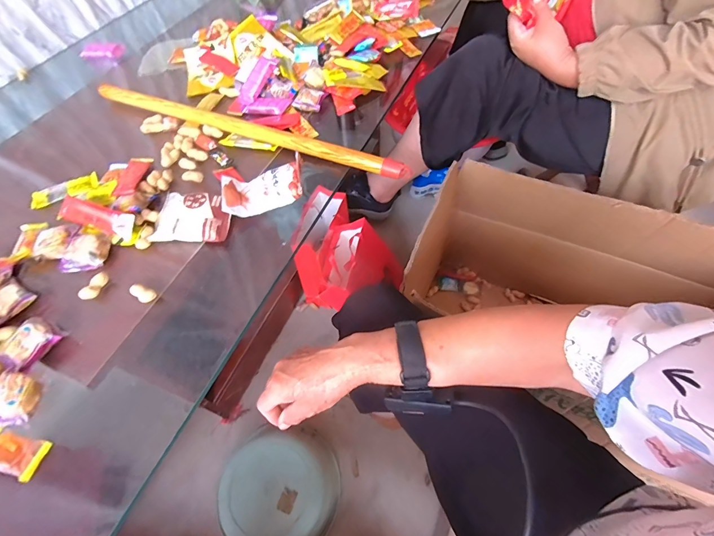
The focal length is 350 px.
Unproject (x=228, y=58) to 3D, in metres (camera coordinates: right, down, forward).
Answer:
(-0.264, -0.430, 0.711)

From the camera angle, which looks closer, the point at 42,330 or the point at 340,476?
the point at 42,330

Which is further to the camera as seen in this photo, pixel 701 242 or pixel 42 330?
pixel 701 242

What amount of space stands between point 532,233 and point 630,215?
0.682 feet

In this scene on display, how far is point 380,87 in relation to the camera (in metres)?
0.656

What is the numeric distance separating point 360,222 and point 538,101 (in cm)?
41.5

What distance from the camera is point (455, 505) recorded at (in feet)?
1.371

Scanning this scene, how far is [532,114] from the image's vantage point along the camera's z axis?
2.135 feet

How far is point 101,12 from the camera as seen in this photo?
83.8 centimetres

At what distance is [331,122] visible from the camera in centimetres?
64.9

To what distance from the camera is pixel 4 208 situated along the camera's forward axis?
809 millimetres

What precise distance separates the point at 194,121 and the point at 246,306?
4.395ft

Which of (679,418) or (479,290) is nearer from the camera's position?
(679,418)

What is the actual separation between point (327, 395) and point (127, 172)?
48.6 centimetres

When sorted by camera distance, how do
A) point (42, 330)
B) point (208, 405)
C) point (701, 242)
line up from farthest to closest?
point (208, 405) → point (701, 242) → point (42, 330)

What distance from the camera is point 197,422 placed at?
82.3 centimetres

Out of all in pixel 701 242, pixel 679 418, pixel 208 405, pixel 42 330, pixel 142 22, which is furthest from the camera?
pixel 142 22

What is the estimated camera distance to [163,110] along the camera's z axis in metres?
0.628

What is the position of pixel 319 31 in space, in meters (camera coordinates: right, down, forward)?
(-0.078, -0.493, 0.722)

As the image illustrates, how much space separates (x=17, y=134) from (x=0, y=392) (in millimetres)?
693

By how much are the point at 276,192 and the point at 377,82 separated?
0.331 m

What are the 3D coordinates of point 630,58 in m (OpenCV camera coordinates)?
(0.401, -0.306, 0.508)

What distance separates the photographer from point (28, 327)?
412 mm
